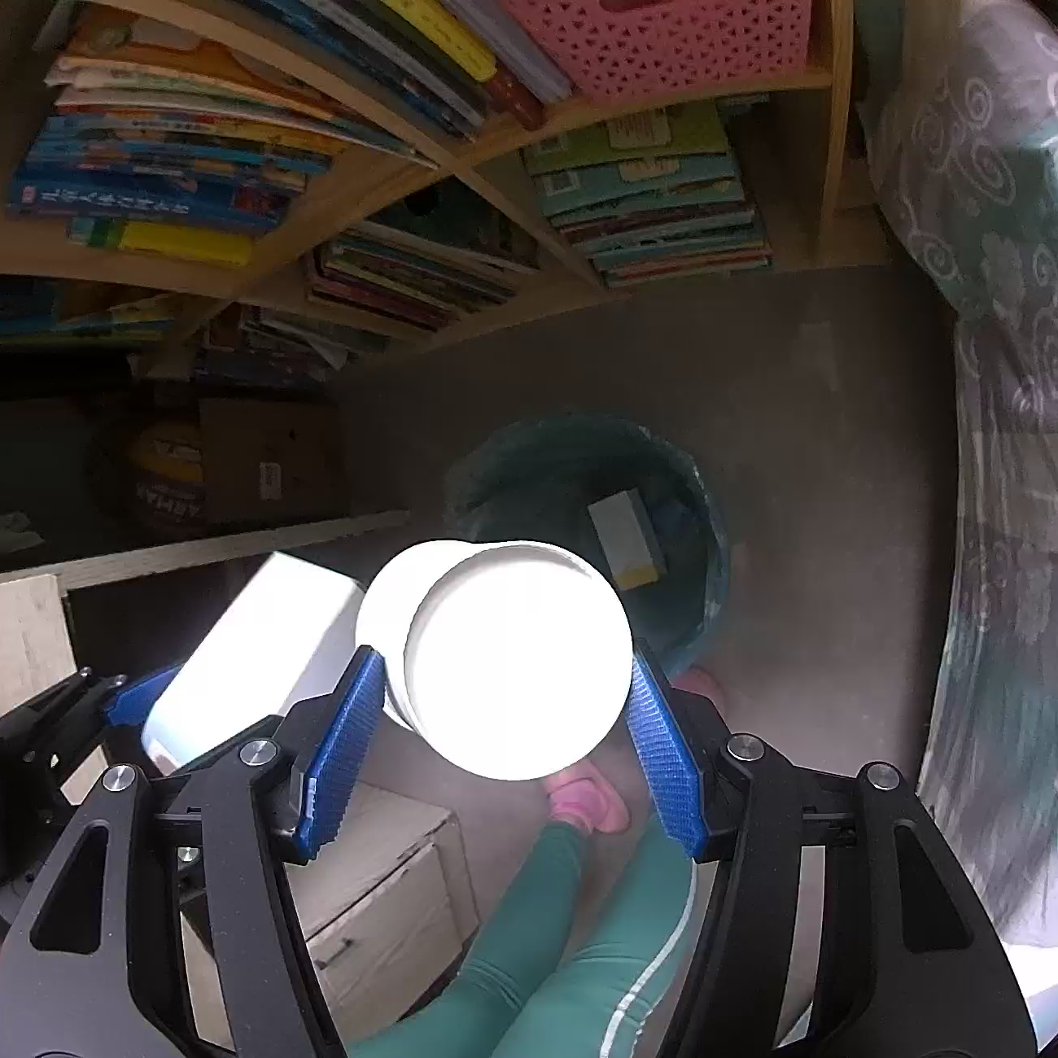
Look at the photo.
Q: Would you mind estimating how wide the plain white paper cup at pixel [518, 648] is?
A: 4.8 cm or so.
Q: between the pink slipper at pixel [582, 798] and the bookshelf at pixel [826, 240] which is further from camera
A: I think the pink slipper.
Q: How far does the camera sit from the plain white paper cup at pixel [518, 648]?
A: Estimated at 10.1 cm.
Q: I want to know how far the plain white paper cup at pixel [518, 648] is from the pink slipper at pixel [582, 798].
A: I'd say 66.1 cm.
